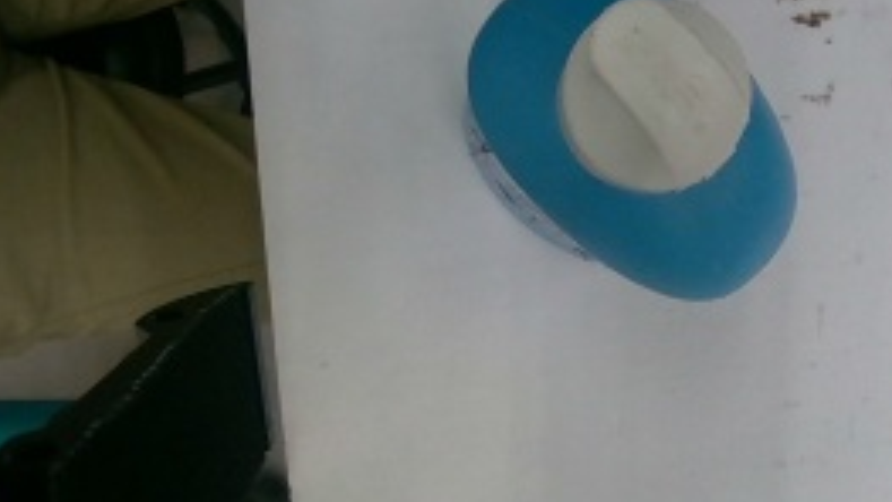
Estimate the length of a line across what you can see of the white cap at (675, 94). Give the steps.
Physical span ≈ 3.1 cm
Edge pixels: (561, 94), (751, 94)
Span in the image = 751 - 561 = 190 px
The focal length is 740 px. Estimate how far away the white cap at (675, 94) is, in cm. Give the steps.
Distance = focal length × physical span / span in the image = 740 × 3.1 / 190 = 12.1 cm
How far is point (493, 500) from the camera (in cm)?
32.0
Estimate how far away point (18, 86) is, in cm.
42.9
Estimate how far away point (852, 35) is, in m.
0.318
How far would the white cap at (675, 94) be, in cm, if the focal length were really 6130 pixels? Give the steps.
Distance = focal length × physical span / span in the image = 6130 × 3.1 / 190 = 100.0 cm
